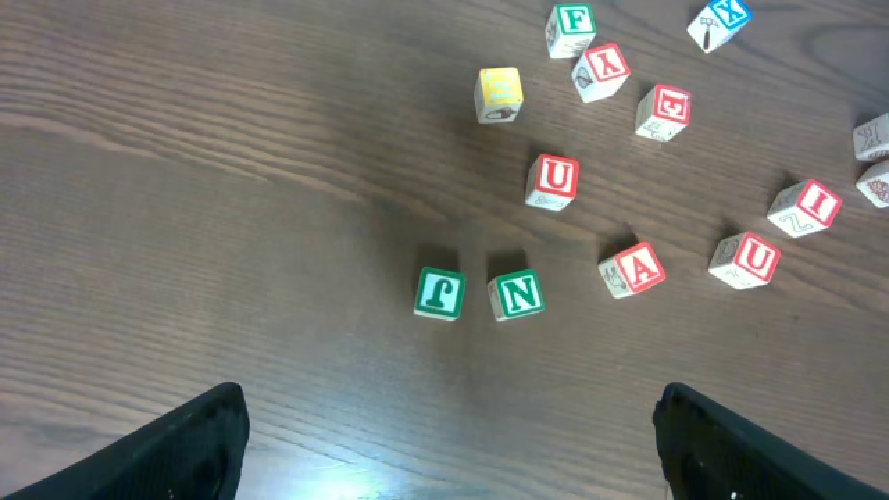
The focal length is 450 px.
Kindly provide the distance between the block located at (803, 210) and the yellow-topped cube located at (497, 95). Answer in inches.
around 9.9 inches
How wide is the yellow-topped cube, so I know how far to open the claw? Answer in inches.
around 1.4 inches
